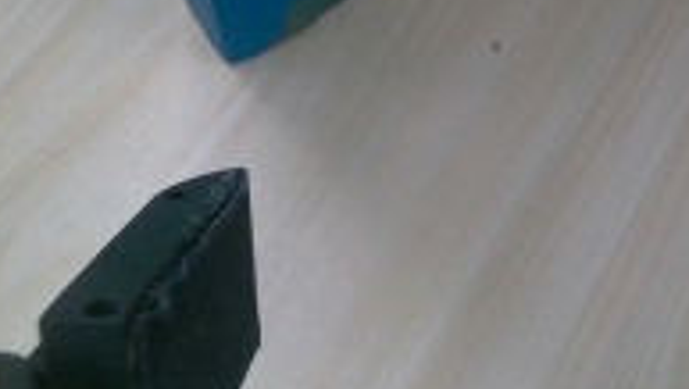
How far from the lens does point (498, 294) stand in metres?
0.227

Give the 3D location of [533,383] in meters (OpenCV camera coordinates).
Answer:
(0.055, 0.054, 0.219)

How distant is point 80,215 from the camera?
0.767 feet

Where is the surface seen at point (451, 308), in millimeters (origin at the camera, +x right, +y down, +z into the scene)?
(32, 33, 225)

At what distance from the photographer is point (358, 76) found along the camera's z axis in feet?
0.810

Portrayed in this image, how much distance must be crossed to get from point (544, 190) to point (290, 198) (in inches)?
3.06

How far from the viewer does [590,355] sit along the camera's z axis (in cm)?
22.2

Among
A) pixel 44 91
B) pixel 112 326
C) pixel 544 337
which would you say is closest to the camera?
pixel 112 326

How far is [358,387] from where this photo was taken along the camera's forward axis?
0.720 feet

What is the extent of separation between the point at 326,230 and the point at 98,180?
69 millimetres

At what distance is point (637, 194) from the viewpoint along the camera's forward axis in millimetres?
236

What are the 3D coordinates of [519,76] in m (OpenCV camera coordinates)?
(0.057, -0.038, 0.247)

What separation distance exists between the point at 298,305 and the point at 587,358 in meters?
0.085

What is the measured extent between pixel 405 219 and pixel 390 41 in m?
0.060

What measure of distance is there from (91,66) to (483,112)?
0.123m

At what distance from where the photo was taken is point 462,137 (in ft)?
0.790

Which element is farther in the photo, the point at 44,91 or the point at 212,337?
the point at 44,91

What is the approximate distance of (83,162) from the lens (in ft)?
0.782

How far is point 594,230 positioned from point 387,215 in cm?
6.4

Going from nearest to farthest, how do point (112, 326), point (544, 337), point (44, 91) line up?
1. point (112, 326)
2. point (544, 337)
3. point (44, 91)

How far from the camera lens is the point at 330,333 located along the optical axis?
0.733 ft

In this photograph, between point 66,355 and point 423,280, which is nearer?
point 66,355
